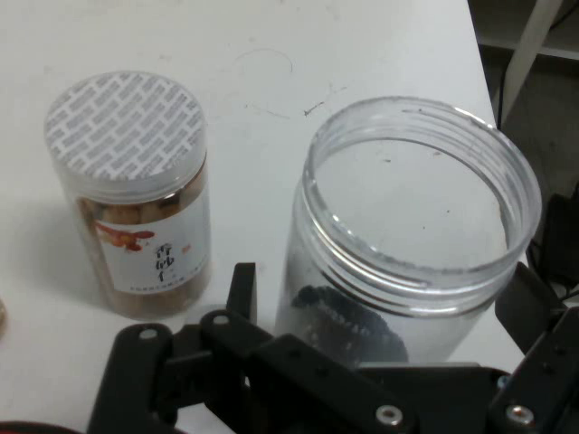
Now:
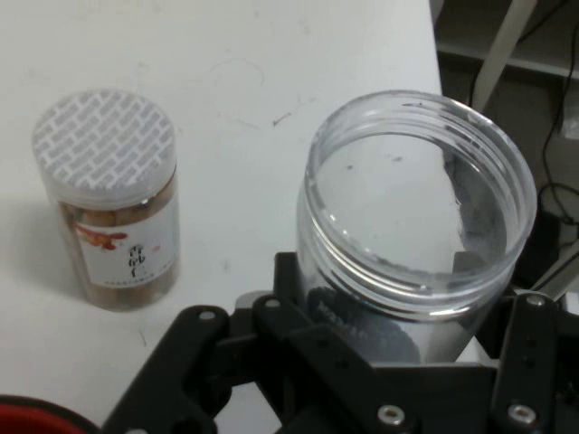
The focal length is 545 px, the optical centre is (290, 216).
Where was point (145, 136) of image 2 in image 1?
[171, 120]
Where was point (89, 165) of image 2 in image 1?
[108, 153]
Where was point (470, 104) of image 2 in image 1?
[499, 98]
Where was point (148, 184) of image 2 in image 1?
[176, 174]
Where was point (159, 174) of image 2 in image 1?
[188, 162]
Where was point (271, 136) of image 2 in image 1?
[303, 127]
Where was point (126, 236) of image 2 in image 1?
[152, 235]
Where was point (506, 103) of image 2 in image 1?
[536, 95]
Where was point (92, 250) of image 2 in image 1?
[115, 252]
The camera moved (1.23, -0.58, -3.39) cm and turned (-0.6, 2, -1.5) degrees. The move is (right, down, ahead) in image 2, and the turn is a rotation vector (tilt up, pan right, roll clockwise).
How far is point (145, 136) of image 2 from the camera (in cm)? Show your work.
In image 1: (171, 120)
Lens distortion: small
Without the rotation = (171, 120) rotated by (0.6, -2, 1.5) degrees = (153, 110)
Shift in y = 110 − 136 = -26 px
Pixels from centre = 110 − 216 = -106 px
Depth = (focal length × move down − pixels from centre × move ahead) ÷ shift = (545 × (-0.58) − (-106) × (-3.39)) ÷ (-26) = (-316.1 − 359.34) ÷ (-26) = -675.44 ÷ (-26) = 26.0 cm
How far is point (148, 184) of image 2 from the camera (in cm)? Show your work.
In image 1: (176, 174)
Lens distortion: small
Without the rotation = (176, 174) rotated by (0.6, -2, 1.5) degrees = (157, 165)
Shift in y = 165 − 184 = -19 px
Pixels from centre = 165 − 216 = -51 px
Depth = (focal length × move down − pixels from centre × move ahead) ÷ shift = (545 × (-0.58) − (-51) × (-3.39)) ÷ (-19) = (-316.1 − 172.89) ÷ (-19) = -488.99 ÷ (-19) = 25.7 cm
